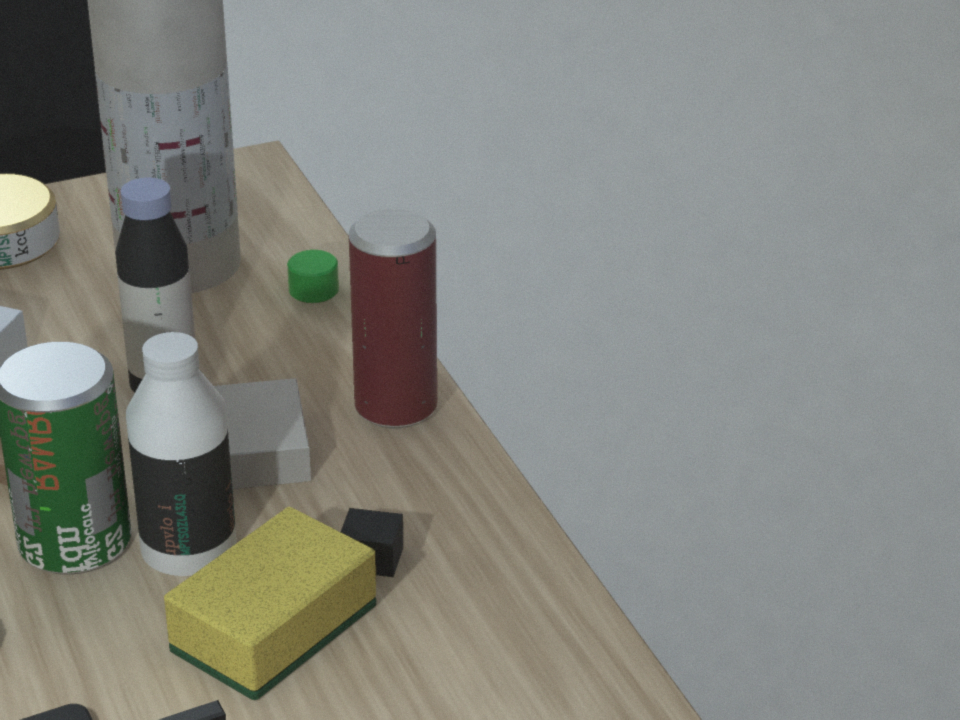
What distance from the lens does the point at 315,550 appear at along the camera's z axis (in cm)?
114.0

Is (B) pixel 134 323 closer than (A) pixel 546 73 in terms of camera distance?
Yes

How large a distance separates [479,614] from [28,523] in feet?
0.852

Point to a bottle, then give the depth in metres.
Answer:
[151, 271], 1.276 metres

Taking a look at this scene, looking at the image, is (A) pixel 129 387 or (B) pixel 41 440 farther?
(A) pixel 129 387

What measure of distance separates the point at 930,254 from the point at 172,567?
1747 millimetres

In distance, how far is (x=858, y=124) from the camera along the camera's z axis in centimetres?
303.4

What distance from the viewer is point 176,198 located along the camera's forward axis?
139.3 centimetres

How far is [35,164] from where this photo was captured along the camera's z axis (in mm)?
1860

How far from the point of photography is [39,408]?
1.116 m

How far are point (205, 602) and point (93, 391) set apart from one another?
0.432 feet

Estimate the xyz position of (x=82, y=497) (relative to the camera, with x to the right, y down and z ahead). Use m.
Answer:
(-0.222, 0.077, 1.153)

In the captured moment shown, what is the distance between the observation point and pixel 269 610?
109.8 centimetres

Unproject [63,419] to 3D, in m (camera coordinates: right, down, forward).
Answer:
(-0.226, 0.032, 1.121)

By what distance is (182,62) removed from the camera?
1342 millimetres

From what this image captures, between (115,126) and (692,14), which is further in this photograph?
(692,14)

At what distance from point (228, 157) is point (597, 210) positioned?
57.05 inches

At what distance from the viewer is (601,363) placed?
2.510 m
